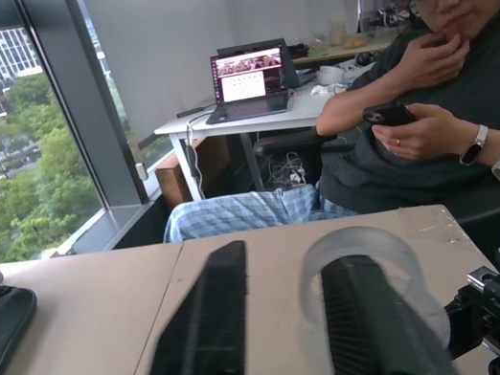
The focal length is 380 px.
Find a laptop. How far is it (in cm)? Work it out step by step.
Pixel: (250, 86)
Edges: (214, 90), (285, 79)
Apparent size = √((285 - 214)² + (90 - 79)²) = 72 px
Real size ≈ 29.9 cm
Distance from the camera = focal length · real size / apparent size = 380 · 29.9 / 72 = 157.8 cm
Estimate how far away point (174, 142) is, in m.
1.56
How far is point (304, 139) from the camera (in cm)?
108.8
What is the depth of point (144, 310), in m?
0.48
